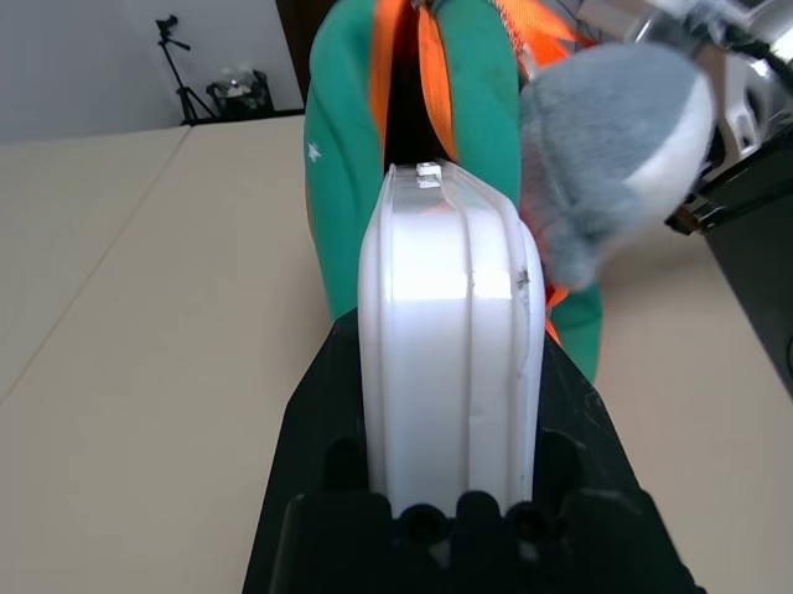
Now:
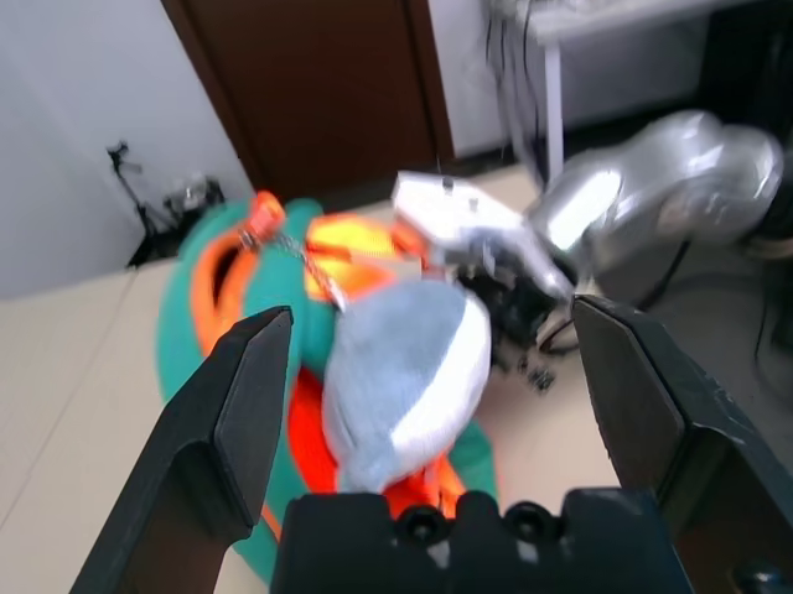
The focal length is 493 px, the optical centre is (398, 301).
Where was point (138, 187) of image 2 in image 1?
[182, 68]
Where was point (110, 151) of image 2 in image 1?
[159, 21]
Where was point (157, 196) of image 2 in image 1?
[202, 80]
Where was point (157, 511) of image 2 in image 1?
on the gripper
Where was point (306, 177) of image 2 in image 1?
hidden
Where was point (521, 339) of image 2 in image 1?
hidden
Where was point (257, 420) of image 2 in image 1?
on the gripper
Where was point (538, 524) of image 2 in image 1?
on the gripper
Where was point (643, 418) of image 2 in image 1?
on the gripper
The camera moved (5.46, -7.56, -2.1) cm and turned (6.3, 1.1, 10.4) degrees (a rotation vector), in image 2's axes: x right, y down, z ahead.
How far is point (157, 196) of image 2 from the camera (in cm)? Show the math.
Same point in image 1: (202, 80)
Lens distortion: small
Corrected for the turn = (202, 80) rotated by (-6.3, -1.1, -10.4) degrees = (168, 178)
Shift in y = 178 - 196 = -18 px
Pixels from centre = 178 - 301 = -123 px
Depth = (focal length · move down - pixels from centre · move ahead) / shift = (493 · (-7.56) - (-123) · (-2.1)) / (-18) = (-3727.08 - 258.3) / (-18) = -3985.38 / (-18) = 221.4 cm
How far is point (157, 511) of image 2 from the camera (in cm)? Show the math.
Same point in image 1: it moves with the camera, so can't triangulate
Depth ≈ 6.6 cm
